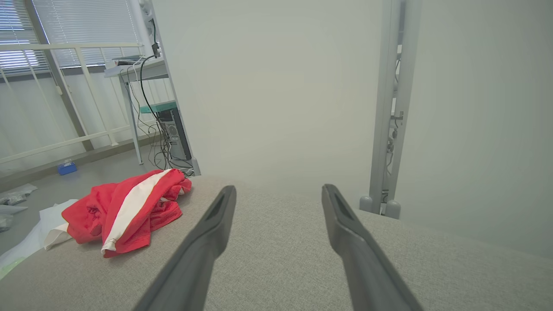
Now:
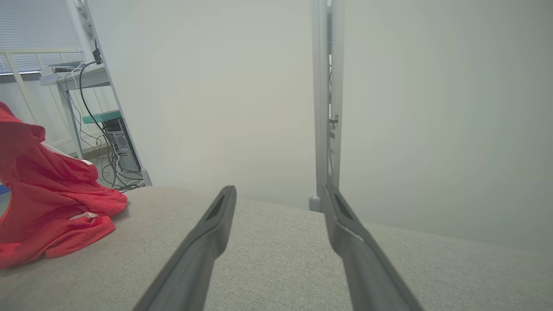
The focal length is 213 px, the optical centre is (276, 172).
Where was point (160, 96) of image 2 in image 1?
[214, 89]
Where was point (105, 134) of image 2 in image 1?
[159, 123]
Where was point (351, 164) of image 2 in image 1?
[412, 166]
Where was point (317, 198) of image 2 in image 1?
[369, 199]
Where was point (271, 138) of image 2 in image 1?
[324, 133]
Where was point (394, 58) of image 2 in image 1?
[477, 51]
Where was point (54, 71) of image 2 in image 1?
[117, 64]
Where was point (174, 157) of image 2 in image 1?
[224, 149]
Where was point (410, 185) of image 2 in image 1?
[482, 193]
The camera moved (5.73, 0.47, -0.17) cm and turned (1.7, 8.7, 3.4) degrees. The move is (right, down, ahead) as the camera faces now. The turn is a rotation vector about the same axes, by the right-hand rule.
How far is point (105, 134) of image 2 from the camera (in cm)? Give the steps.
Same point in image 1: (159, 123)
Lens distortion: small
Without the rotation = (159, 123) rotated by (-1.7, -8.7, -3.4) degrees = (111, 134)
Shift in x = 111 - 105 = 6 px, too small to triangulate
Estimated depth ≈ 159.9 cm
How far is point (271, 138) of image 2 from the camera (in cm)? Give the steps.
Same point in image 1: (324, 133)
Lens distortion: small
Without the rotation = (324, 133) rotated by (-1.7, -8.7, -3.4) degrees = (289, 139)
Shift in x = 289 - 271 = 18 px
Pixels from centre = 289 - 276 = 13 px
Depth = (focal length × move right - pixels from centre × move ahead) / shift = (213 × 5.73 - 13 × (-0.17)) / 18 = (1220.49 - (-2.21)) / 18 = 1222.7 / 18 = 67.9 cm
